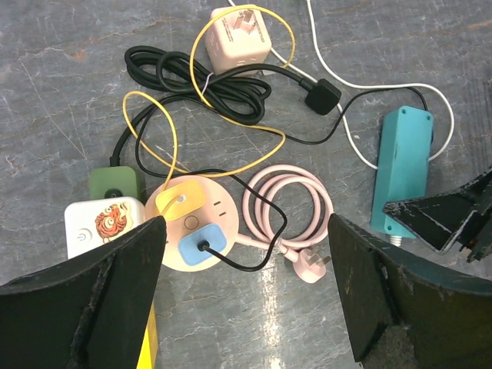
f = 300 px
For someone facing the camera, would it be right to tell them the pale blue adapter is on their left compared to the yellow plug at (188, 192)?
yes

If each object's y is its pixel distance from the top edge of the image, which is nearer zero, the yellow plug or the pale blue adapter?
the pale blue adapter

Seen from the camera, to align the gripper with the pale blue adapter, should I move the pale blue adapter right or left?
left

